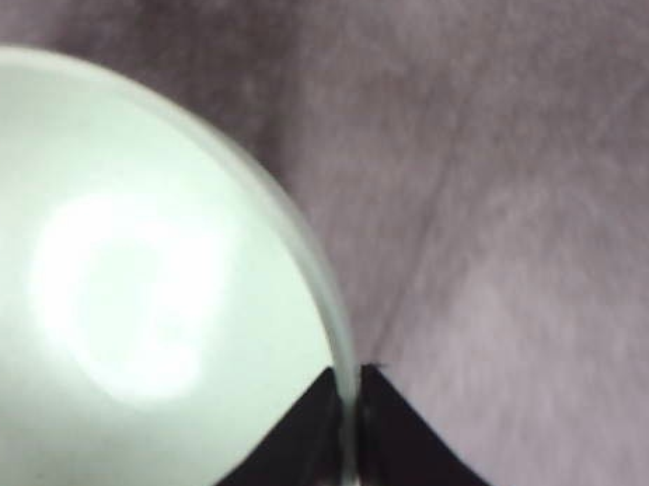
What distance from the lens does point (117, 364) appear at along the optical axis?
0.17 meters

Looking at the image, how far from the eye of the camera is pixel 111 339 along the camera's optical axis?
0.17 metres

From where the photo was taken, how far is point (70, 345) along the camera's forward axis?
0.561 feet

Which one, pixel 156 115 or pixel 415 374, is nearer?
pixel 156 115

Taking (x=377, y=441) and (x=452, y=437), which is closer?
(x=377, y=441)

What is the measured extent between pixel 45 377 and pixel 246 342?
0.176ft

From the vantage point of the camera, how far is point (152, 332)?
170 millimetres

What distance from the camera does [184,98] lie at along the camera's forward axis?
17.4cm

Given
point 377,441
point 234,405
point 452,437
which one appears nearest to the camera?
point 377,441

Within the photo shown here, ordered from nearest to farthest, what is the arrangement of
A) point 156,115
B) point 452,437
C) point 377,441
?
point 377,441 < point 156,115 < point 452,437

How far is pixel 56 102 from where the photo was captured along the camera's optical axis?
14.0 centimetres

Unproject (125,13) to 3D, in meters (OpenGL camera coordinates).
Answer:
(-0.053, 0.062, -0.172)

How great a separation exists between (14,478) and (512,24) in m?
0.17

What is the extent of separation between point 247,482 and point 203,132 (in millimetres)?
86

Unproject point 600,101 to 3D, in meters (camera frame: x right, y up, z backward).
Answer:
(0.071, 0.036, -0.160)

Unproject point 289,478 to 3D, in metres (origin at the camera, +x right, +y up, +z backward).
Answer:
(-0.005, -0.031, -0.083)

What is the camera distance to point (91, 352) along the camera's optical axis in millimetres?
172

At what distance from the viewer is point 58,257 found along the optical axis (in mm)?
165

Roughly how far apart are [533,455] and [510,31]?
118 millimetres

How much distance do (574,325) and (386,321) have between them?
0.05 m

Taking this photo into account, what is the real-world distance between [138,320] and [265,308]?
0.124 ft

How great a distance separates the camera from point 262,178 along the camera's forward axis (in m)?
0.15
